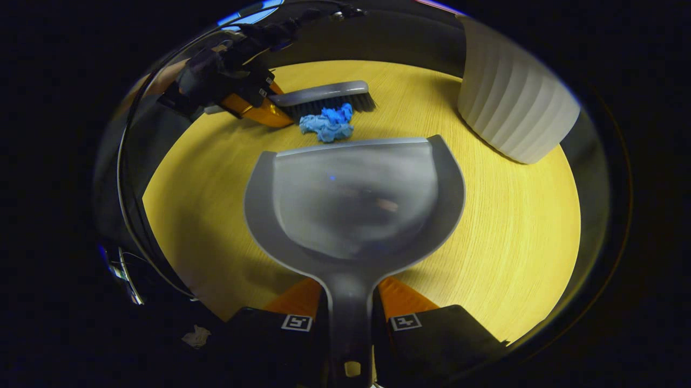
<question>How far back from the lens is the dustpan located at (x=353, y=204)?</question>
<answer>roughly 162mm</answer>
<question>How far back from the lens is the broom located at (x=329, y=99)?</question>
<answer>roughly 196mm</answer>
<question>How far back from the lens is the trash located at (x=327, y=123)?</question>
<answer>roughly 192mm</answer>
<question>How far back from the lens is point (x=354, y=258)?</question>
<answer>roughly 143mm</answer>
<question>How far back from the lens is point (x=329, y=122)?</question>
<answer>roughly 194mm</answer>
<question>How far back from the lens is point (x=307, y=228)?</question>
<answer>roughly 160mm</answer>
